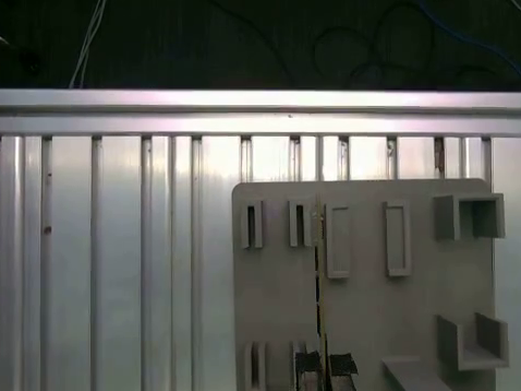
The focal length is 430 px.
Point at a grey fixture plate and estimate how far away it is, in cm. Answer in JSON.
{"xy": [398, 276], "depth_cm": 34.5}
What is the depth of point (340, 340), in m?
0.341
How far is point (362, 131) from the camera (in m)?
0.355
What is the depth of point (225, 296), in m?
0.346
